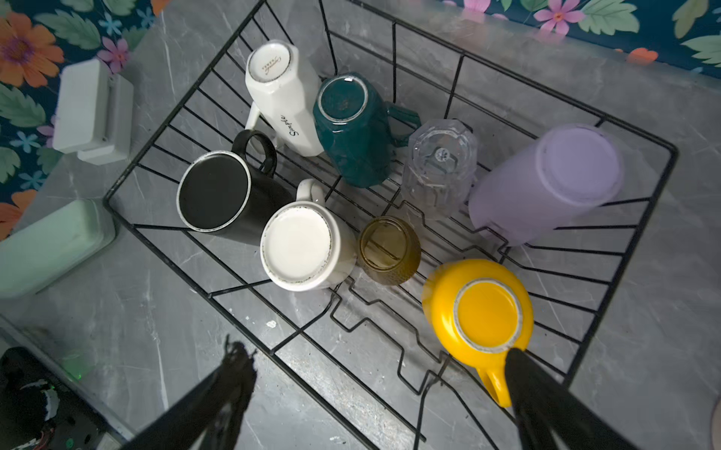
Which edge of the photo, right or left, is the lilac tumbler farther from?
Left
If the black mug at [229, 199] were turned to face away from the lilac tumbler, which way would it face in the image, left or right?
Left
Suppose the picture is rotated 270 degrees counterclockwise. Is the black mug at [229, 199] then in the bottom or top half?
Top
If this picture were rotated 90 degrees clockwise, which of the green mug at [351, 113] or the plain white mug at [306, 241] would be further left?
The plain white mug
